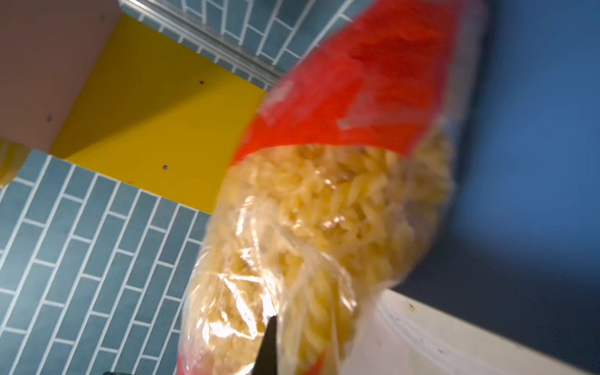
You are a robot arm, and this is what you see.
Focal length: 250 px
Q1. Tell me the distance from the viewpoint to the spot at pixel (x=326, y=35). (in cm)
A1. 42.0 cm

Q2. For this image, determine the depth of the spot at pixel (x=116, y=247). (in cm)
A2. 50.5 cm

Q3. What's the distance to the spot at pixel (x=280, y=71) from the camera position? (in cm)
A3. 58.5 cm

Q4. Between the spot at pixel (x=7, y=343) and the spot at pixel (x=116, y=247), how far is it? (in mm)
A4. 239 mm

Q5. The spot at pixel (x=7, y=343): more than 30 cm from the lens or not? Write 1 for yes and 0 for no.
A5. 1

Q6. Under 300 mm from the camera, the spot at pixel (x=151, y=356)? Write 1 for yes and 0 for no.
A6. 0

